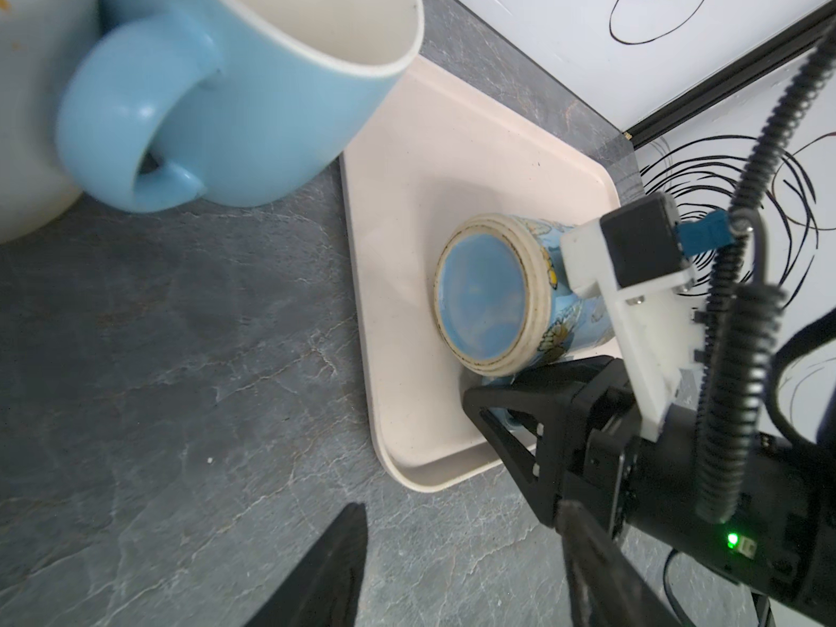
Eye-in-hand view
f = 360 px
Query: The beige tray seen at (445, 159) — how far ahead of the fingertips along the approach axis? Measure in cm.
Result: Approx. 22.6 centimetres.
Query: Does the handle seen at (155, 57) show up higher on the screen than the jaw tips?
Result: Yes.
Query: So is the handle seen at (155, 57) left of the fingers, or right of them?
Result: Left.
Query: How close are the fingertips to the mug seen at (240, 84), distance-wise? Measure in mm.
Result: Approx. 119 millimetres.
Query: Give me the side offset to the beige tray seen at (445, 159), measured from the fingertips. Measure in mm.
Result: 11 millimetres left.
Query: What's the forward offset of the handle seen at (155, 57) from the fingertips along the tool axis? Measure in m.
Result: Approx. 0.026 metres.
